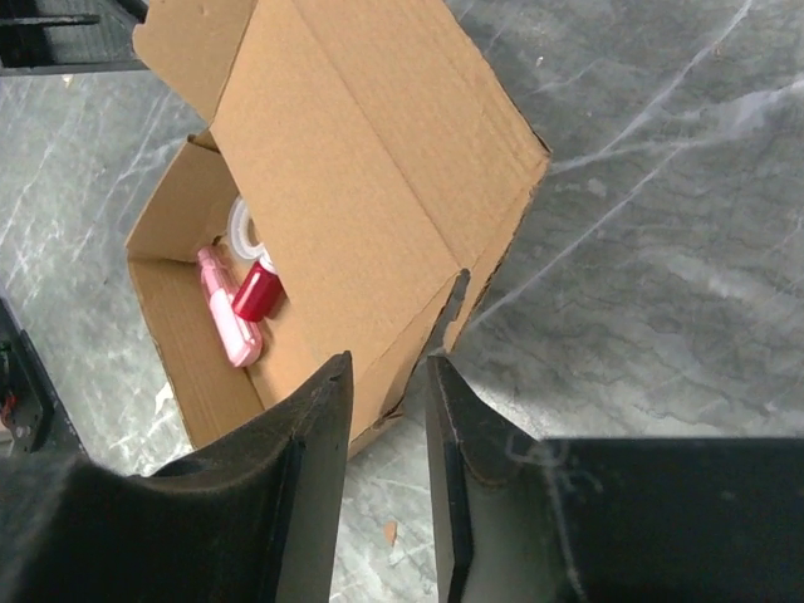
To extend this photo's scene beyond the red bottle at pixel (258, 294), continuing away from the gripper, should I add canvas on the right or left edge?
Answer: Left.
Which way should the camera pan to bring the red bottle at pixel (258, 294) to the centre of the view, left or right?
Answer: Left.
